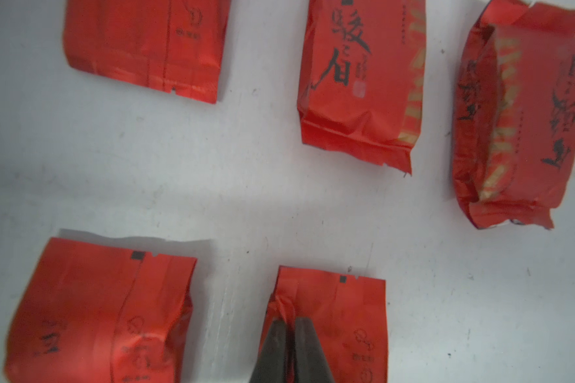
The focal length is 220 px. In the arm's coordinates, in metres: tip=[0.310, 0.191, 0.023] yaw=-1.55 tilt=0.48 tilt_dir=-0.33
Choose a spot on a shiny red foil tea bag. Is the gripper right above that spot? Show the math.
Shiny red foil tea bag: at (338, 319)
Going straight down, the gripper lands at: (279, 324)
Gap right in the image ≈ 0.023 m
Gap up in the image ≈ 0.004 m
Image right, in the arm's axes = (cos(yaw), sin(yaw)) = (cos(-1.55), sin(-1.55)) = (0.021, -1.000)
Image up, in the arm's axes = (-sin(yaw), cos(yaw)) = (1.000, 0.021)
Move = gap right × image right + gap up × image up = 0.023 × (0.021, -1.000) + 0.004 × (1.000, 0.021) = (0.004, -0.023) m
Target = tip + move = (0.310, 0.191) + (0.004, -0.023) = (0.314, 0.168) m
Distance to move = √(0.004² + (-0.023)²) = 0.023 m
Lined up (within 0.02 m)? 0.023 ≥ 0.02, so no
